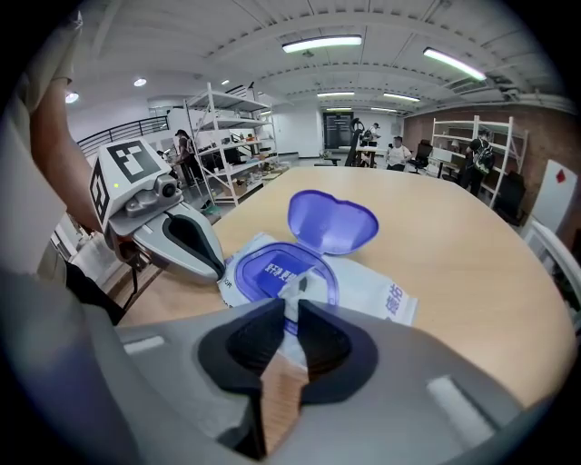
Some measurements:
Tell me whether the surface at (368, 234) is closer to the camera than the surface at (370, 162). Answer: yes
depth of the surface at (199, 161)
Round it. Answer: roughly 77 inches
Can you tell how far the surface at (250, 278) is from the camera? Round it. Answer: roughly 5 inches
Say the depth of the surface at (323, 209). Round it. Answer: roughly 7 inches
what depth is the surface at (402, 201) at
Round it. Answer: roughly 12 inches
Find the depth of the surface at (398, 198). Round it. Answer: roughly 13 inches
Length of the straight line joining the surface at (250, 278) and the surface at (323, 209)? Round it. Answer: roughly 5 inches
